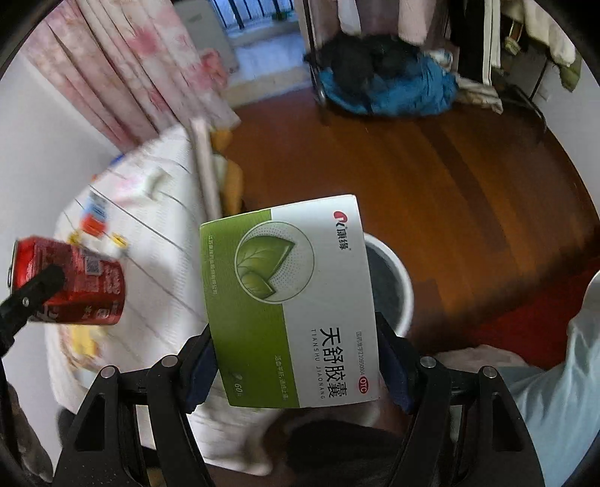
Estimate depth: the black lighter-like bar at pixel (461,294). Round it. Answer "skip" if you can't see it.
skip
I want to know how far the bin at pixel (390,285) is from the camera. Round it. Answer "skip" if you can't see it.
Roughly 0.42m from the viewpoint.
